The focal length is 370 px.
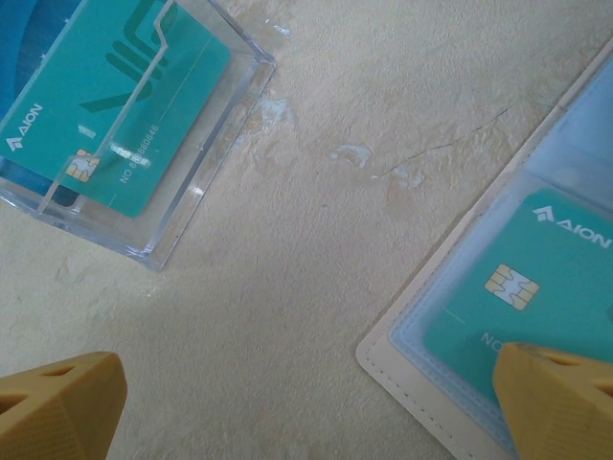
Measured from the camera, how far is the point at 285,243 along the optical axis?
0.138m

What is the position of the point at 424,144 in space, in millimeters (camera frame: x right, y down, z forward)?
(43, -29, 131)

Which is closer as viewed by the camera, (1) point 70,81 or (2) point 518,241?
(2) point 518,241

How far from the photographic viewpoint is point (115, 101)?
146 mm

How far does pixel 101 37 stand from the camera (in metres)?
0.140

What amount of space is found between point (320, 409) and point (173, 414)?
0.182 ft

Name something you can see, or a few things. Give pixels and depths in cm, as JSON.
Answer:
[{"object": "card holder", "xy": [383, 356], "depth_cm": 11.4}, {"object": "shiny golden metal chip", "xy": [510, 284], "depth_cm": 10.4}, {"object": "table", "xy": [316, 287], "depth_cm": 12.9}, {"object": "teal card", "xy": [551, 287], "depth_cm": 9.9}, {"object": "box", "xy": [206, 182], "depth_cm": 16.0}]

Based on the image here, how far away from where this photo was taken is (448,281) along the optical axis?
0.113 metres

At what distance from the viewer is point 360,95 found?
0.483 feet

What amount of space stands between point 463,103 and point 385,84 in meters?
0.030

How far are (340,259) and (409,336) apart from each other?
0.034 metres

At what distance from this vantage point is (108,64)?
0.143m

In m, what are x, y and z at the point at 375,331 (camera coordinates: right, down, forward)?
(0.023, 0.032, 0.117)

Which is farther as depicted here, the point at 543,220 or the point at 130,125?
the point at 130,125

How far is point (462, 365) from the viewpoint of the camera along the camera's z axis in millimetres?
103

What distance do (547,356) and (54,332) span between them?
18.6cm

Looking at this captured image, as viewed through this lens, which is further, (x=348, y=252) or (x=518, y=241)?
(x=348, y=252)

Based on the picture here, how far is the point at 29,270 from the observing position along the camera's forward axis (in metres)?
0.184
